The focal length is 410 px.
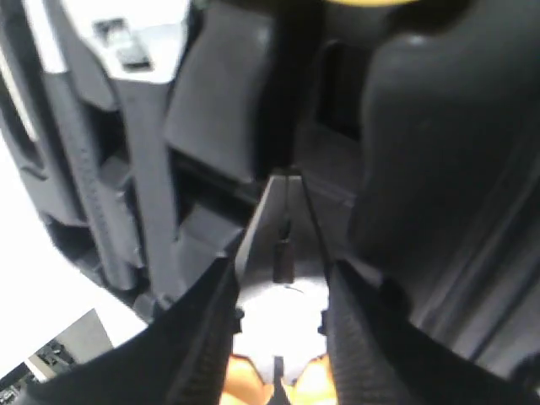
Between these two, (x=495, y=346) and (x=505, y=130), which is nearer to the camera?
(x=505, y=130)

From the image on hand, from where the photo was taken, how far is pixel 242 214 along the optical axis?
0.486 feet

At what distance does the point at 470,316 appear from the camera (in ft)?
0.30

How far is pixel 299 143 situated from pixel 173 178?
0.05m

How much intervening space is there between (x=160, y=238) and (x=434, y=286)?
11.1 cm

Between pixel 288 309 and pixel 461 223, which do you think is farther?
pixel 288 309

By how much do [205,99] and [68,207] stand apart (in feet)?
0.44

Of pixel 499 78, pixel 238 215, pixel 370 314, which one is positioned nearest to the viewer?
pixel 499 78

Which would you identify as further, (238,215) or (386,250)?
(238,215)

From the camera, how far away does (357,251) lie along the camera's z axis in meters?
0.10

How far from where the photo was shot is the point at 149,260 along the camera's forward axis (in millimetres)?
187

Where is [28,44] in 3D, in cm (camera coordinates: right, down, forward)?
(-8.7, -5.1, 15.2)

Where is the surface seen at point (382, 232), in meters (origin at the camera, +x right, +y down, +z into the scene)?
(0.025, 0.010, 0.092)

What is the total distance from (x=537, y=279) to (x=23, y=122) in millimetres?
214

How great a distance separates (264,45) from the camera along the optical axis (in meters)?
0.09

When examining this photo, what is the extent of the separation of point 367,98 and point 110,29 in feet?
0.25

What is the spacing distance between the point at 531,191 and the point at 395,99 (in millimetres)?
26

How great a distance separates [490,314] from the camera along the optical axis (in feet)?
0.29

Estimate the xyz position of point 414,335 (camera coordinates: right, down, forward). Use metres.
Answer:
(0.027, 0.027, 0.077)

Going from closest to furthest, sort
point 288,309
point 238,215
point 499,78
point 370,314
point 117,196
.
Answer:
point 499,78 → point 370,314 → point 288,309 → point 238,215 → point 117,196

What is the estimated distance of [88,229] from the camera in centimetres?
25.3

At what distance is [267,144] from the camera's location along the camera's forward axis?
0.11 m

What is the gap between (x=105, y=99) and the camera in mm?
140
